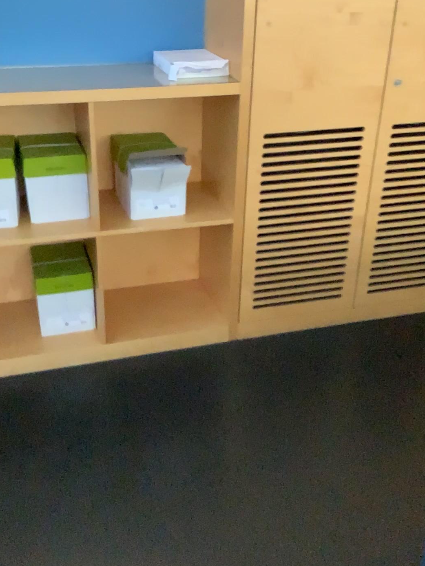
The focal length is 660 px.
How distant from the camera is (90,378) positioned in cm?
251

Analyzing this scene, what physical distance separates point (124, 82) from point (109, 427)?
4.17ft

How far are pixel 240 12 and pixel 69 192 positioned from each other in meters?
0.89

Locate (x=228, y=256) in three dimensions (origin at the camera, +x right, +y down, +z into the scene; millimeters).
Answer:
(66, -109, 2693)

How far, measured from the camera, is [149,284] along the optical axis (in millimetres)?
3016

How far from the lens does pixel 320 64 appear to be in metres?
2.34

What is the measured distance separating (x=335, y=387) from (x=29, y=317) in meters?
1.29

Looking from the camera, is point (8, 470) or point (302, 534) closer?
point (302, 534)

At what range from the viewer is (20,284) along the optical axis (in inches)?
113

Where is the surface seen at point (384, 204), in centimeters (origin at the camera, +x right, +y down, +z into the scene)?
(71, -33, 273)

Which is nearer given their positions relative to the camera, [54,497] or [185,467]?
[54,497]

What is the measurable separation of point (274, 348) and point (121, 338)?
63 cm

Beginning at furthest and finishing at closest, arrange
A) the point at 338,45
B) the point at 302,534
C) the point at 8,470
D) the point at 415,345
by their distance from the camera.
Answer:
the point at 415,345 > the point at 338,45 > the point at 8,470 > the point at 302,534

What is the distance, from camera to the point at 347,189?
8.64 ft

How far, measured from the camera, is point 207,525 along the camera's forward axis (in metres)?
1.92

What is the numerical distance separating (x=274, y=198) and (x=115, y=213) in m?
0.64

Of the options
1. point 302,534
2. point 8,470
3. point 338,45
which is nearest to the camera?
point 302,534

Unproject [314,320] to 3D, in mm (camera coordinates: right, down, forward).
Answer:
(439, 162, 2865)

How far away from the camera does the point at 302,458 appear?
2.17m

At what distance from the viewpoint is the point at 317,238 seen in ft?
8.86

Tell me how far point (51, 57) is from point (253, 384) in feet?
4.81

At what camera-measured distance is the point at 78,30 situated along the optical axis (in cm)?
244

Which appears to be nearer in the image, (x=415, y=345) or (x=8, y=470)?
(x=8, y=470)
